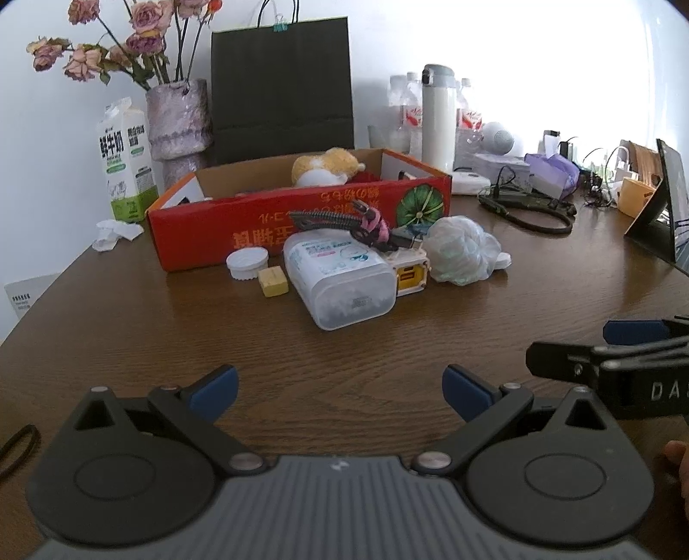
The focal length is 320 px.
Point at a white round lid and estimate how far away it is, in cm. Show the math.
Position in the image: (245, 259)
Edges: (226, 264), (267, 253)
Size in the image = sqrt((267 - 226)^2 + (264 - 253)^2) = 42 px
True size: about 4.1 cm
Distance from the camera = focal length * true size / size in the image = 320 * 4.1 / 42 = 31.2 cm
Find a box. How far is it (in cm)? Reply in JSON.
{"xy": [194, 230], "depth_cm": 29.5}
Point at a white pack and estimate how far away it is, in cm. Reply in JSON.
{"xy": [125, 152], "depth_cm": 42.5}
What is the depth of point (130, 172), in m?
0.445
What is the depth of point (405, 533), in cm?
4.0
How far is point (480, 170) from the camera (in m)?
0.525
